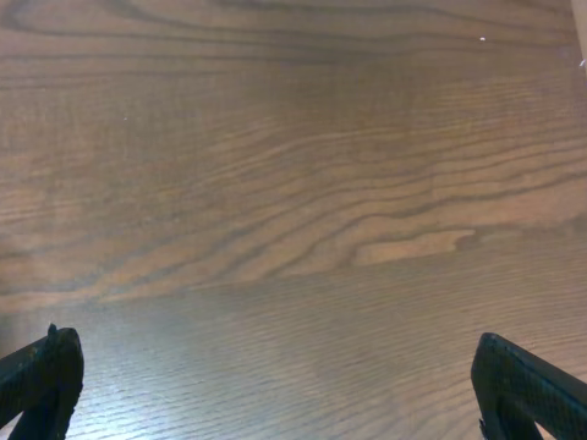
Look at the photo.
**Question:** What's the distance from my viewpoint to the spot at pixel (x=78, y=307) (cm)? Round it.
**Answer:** Measured from the camera, the spot at pixel (x=78, y=307) is 32 centimetres away.

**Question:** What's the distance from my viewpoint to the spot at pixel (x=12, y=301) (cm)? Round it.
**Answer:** Measured from the camera, the spot at pixel (x=12, y=301) is 31 centimetres away.

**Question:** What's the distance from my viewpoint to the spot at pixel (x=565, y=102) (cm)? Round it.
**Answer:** Measured from the camera, the spot at pixel (x=565, y=102) is 41 centimetres away.

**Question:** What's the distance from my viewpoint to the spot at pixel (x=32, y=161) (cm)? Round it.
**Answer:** Measured from the camera, the spot at pixel (x=32, y=161) is 33 centimetres away.

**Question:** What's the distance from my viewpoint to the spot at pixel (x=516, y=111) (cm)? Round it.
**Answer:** Measured from the camera, the spot at pixel (x=516, y=111) is 40 centimetres away.

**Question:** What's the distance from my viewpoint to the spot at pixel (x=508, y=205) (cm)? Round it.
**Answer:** Measured from the camera, the spot at pixel (x=508, y=205) is 38 centimetres away.

